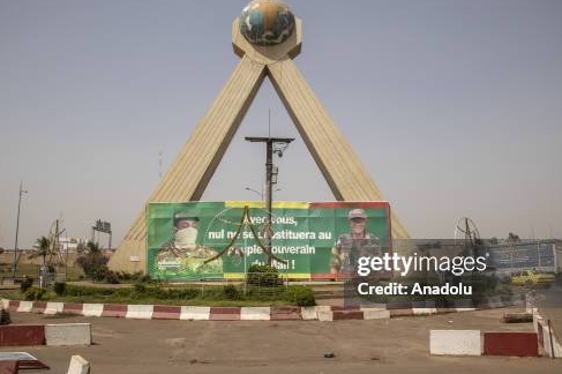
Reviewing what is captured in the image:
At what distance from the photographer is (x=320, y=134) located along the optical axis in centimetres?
3403

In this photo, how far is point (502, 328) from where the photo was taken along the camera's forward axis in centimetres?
1429

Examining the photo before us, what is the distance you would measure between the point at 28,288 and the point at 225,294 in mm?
8037

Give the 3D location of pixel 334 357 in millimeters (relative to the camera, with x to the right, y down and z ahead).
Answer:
(1013, 3248, 10188)

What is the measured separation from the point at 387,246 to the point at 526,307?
11.4m

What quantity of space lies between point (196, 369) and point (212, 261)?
1901cm

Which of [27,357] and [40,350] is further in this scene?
[40,350]

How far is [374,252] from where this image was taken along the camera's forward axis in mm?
28394

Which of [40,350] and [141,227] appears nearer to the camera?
[40,350]

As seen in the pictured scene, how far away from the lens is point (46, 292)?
2028 centimetres

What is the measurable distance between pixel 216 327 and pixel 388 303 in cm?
720

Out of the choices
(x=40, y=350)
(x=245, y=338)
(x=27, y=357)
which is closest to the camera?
(x=27, y=357)

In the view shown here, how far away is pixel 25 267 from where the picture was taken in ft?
257

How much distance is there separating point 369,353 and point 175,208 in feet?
64.8

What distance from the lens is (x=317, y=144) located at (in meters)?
33.7

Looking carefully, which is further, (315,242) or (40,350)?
(315,242)

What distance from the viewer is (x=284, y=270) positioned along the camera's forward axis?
27.9 meters

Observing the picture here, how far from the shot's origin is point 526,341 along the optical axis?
33.1 feet

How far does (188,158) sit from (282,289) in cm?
1480

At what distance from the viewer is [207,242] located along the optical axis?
2822 centimetres

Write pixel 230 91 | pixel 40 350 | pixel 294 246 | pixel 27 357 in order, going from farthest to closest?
1. pixel 230 91
2. pixel 294 246
3. pixel 40 350
4. pixel 27 357

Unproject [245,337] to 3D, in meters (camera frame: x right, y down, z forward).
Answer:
(-0.86, 3.62, 12.83)

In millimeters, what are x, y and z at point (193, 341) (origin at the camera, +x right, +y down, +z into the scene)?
(-2020, 3548, 12297)
